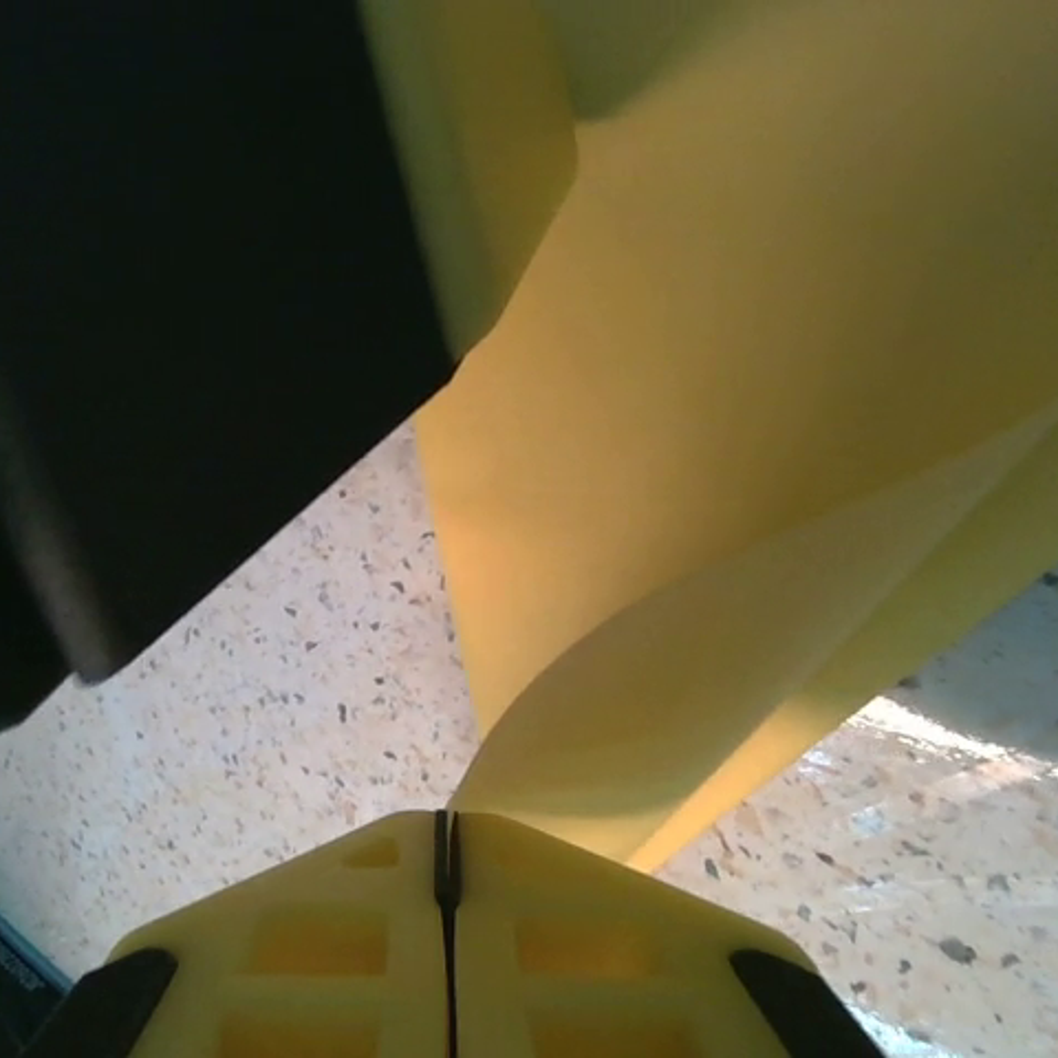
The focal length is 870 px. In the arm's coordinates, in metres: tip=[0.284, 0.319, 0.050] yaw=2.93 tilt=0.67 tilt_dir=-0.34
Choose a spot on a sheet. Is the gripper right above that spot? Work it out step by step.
Sheet: at (721, 441)
Spot straight below the gripper: (614, 707)
Gap right in the picture ≈ 0.011 m
Gap up in the picture ≈ 0.039 m
Picture right, in the arm's axes = (cos(yaw), sin(yaw)) = (cos(2.93), sin(2.93)) = (-0.978, 0.210)
Picture up, in the arm's axes = (-sin(yaw), cos(yaw)) = (-0.210, -0.978)
Move = gap right × picture right + gap up × picture up = 0.011 × (-0.978, 0.210) + 0.039 × (-0.210, -0.978) = (-0.019, -0.036) m
Target = tip + move = (0.284, 0.319) + (-0.019, -0.036) = (0.265, 0.283) m
Length of the move = √((-0.019)² + (-0.036)²) = 0.041 m
Lined up (within 0.02 m)? 0.041 ≥ 0.02, so no
